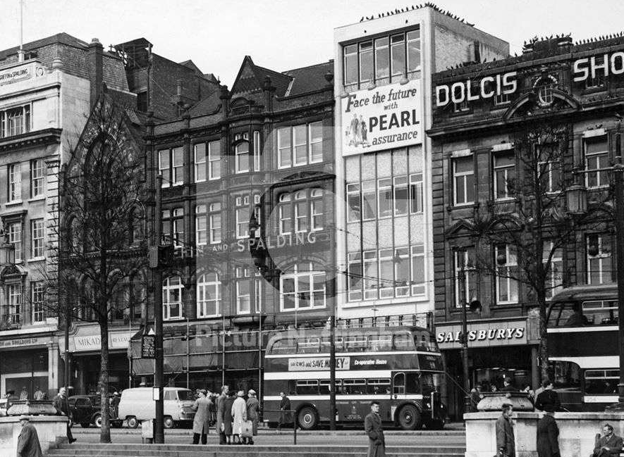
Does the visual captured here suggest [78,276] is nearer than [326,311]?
Yes

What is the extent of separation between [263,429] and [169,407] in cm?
528

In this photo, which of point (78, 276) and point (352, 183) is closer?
point (78, 276)

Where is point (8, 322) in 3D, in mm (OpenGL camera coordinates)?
(-16581, -5167, -70096)

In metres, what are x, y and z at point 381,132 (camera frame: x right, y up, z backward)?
(3.03, 4.21, -56.29)

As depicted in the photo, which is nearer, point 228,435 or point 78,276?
point 228,435

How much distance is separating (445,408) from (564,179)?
10151 millimetres

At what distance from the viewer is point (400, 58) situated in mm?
56252

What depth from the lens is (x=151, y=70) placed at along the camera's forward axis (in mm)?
71775

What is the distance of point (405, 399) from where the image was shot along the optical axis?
45602 mm

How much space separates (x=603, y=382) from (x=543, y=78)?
17997mm

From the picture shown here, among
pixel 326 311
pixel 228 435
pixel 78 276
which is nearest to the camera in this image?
pixel 228 435

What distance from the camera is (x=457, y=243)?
5399 cm

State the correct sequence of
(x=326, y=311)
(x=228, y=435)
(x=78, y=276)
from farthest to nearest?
1. (x=326, y=311)
2. (x=78, y=276)
3. (x=228, y=435)

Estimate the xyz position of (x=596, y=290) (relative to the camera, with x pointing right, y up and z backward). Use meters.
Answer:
(8.14, -1.78, -36.73)

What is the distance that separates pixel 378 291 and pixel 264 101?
11603 millimetres

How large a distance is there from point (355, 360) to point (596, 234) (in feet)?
35.3

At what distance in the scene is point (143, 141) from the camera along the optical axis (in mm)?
66862

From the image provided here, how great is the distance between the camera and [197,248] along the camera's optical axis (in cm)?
6203

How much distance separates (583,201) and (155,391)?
1344 centimetres

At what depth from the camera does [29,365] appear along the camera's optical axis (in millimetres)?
69075

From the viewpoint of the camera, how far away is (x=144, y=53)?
247 ft

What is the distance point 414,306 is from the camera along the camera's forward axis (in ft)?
179
